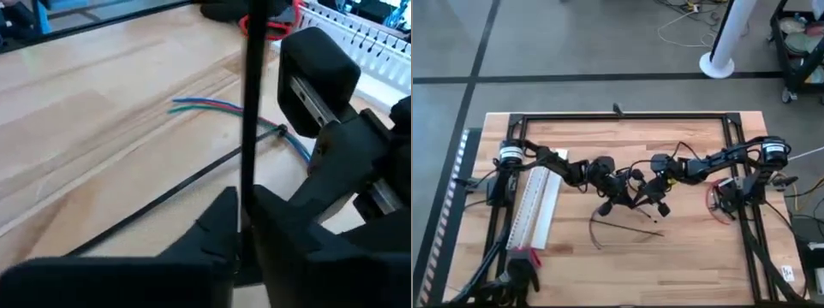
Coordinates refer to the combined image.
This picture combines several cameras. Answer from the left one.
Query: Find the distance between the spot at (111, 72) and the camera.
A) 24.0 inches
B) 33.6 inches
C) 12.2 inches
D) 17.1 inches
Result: C
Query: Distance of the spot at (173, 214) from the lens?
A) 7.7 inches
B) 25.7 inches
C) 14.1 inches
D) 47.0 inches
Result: A
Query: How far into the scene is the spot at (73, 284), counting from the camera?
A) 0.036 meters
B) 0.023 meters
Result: A
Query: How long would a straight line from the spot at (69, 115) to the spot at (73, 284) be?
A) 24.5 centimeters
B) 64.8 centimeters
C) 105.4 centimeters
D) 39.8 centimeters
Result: A
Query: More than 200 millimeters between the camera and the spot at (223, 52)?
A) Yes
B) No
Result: A
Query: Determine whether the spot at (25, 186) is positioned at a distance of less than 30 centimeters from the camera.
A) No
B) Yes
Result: B
